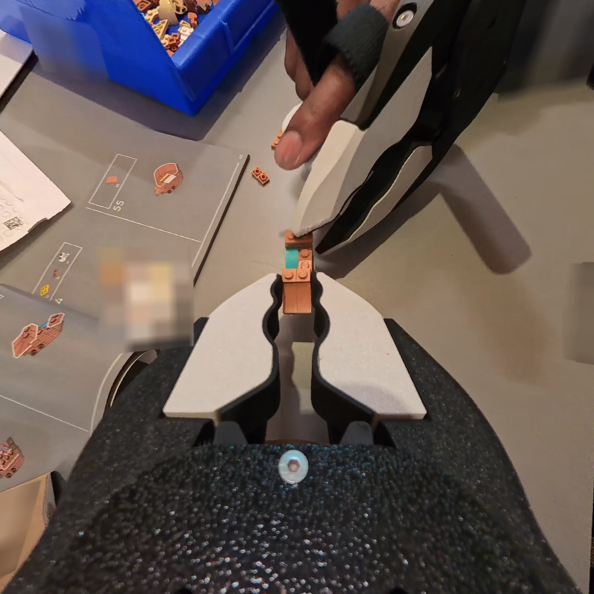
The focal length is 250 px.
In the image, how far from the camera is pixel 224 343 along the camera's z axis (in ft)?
0.271

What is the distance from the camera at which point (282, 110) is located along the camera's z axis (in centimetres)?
24.0

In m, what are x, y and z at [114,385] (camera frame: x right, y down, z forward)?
(-0.112, 0.054, 0.153)

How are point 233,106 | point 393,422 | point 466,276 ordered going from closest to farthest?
point 393,422
point 466,276
point 233,106

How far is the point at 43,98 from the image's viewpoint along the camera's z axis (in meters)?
0.259

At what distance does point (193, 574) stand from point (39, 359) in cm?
18.6

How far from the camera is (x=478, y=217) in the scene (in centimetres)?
20.3

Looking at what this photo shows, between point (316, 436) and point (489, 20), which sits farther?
point (316, 436)

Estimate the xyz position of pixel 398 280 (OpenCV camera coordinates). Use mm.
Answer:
(79, -13, 194)

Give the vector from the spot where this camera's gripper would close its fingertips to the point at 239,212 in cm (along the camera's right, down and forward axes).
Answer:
(-4.9, -6.3, 7.4)

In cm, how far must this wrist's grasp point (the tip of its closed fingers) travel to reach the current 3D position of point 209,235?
10.6

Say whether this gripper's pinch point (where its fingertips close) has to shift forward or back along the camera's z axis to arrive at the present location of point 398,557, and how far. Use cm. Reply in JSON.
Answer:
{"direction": "back", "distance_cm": 10.4}

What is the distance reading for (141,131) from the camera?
0.241m

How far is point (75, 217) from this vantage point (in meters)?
0.221

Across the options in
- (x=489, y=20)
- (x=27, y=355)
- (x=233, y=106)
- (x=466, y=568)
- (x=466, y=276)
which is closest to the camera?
(x=466, y=568)

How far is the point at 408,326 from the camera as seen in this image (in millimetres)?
185

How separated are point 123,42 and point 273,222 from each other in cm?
17.4

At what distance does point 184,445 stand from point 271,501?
0.94 inches

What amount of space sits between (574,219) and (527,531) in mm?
257

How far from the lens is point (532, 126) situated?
0.723 feet

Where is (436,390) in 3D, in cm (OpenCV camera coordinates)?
(3.8, 2.6, 6.8)

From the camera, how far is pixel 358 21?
0.106 meters

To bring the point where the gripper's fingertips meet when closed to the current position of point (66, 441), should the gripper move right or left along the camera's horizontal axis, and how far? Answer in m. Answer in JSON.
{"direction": "left", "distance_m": 0.150}

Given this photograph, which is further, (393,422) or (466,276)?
(466,276)

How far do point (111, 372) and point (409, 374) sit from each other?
16.8 cm

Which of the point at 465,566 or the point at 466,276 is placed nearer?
the point at 465,566

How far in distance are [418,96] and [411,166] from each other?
4.0 cm
